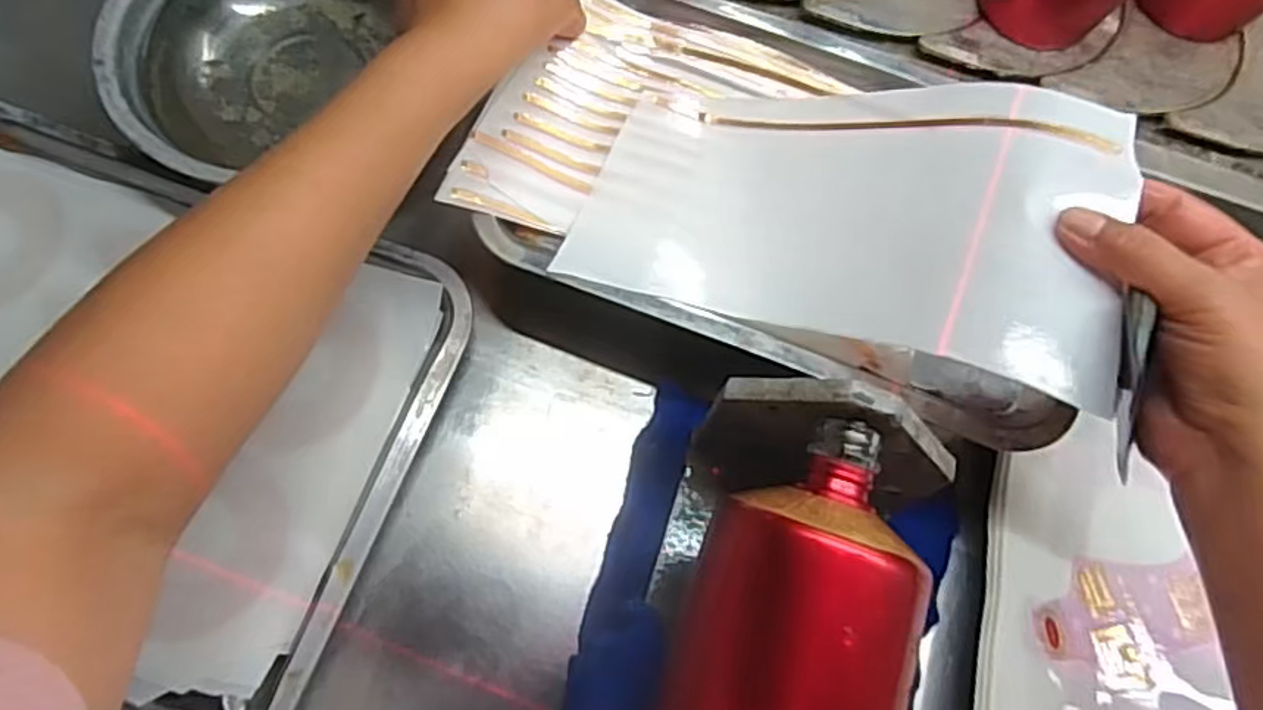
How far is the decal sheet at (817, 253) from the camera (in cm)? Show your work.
Edge pixels: (578, 210), (1121, 353)
Physical size ≈ 26.3 cm
Size in the image = sqrt((1121 - 578)^2 + (353 - 210)^2) = 562 px
Focal length ≈ 820 px
Distance from the camera = focal length * physical size / size in the image = 820 * 26.3 / 562 = 38.4 cm
